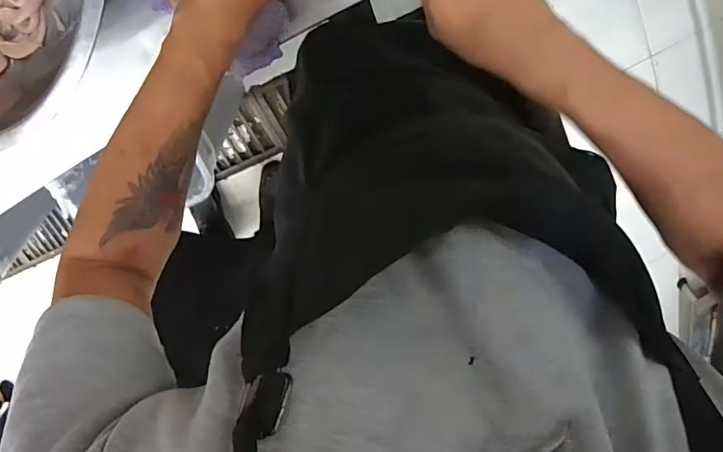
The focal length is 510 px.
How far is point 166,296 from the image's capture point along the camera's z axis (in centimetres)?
165.4

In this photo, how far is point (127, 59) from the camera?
44.9 cm

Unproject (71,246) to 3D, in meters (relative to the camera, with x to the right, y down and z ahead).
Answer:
(-0.220, 0.022, 0.345)

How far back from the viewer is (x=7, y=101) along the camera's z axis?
444mm

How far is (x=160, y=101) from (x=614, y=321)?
0.327 metres

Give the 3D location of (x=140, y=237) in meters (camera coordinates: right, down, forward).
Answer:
(-0.165, 0.012, 0.358)

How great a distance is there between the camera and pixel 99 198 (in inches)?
13.73

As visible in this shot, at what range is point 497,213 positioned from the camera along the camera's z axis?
0.287 meters

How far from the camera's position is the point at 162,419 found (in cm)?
20.3

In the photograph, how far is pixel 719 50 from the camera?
134.8 centimetres

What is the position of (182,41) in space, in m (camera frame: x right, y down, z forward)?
(-0.126, -0.129, 0.326)

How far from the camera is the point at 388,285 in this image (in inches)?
10.51

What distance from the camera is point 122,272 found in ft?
1.164
